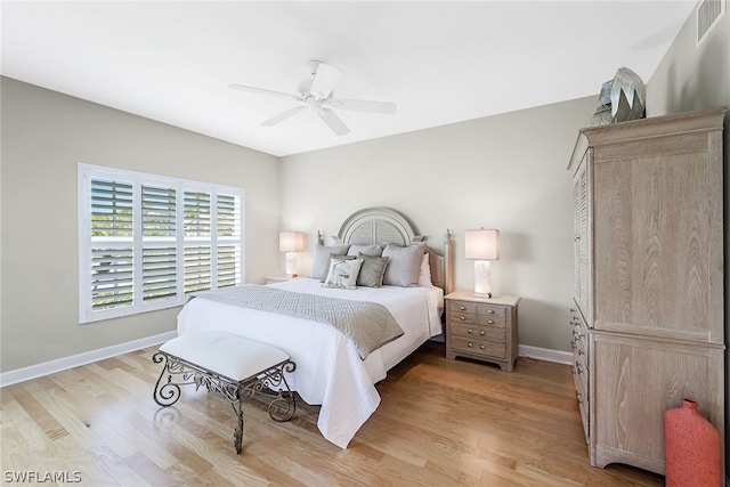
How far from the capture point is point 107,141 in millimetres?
3363

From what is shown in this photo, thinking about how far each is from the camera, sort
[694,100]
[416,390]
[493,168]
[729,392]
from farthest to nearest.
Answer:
[493,168] > [416,390] > [694,100] > [729,392]

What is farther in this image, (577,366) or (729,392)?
(577,366)

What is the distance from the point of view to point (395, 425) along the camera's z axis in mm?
2139

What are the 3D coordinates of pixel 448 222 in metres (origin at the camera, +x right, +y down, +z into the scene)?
(1.04, -0.25, 3.79)

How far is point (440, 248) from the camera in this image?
384 centimetres

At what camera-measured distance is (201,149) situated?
14.0ft

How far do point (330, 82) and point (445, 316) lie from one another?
2654mm

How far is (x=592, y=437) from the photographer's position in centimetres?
174

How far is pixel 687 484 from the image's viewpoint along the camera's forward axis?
141 centimetres

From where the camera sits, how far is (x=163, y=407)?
7.71 feet

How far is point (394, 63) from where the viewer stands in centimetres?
246

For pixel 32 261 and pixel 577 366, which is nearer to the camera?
pixel 577 366

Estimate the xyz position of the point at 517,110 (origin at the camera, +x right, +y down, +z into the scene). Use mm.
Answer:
(1665, -1459, 3344)

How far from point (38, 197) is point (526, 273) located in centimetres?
495

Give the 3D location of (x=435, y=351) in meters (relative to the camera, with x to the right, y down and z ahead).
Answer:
(0.81, 1.25, 3.54)

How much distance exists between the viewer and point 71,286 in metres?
3.12

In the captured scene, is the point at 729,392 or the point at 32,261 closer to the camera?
the point at 729,392

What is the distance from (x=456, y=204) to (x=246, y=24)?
273cm

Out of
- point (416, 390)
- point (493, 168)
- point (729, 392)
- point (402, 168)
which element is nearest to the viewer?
point (729, 392)

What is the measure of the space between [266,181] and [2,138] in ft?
9.58

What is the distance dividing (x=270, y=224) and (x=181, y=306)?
1884 mm

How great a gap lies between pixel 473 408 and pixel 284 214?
13.7ft
